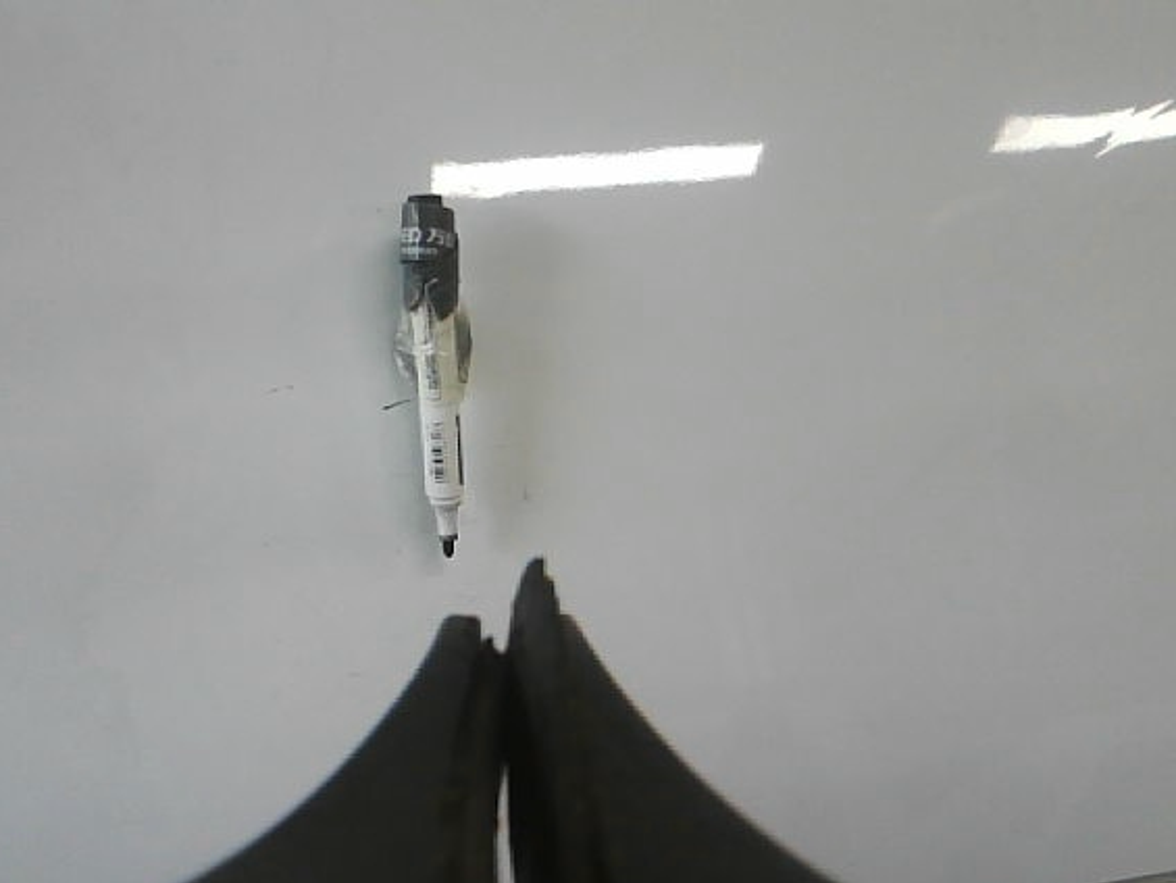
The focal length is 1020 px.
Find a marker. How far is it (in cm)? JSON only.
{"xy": [433, 344], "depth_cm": 37.0}
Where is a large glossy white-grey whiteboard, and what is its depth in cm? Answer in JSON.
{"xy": [823, 421], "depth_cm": 42.4}
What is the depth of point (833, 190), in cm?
40.5
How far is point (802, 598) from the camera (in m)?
0.438
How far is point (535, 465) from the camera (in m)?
0.412
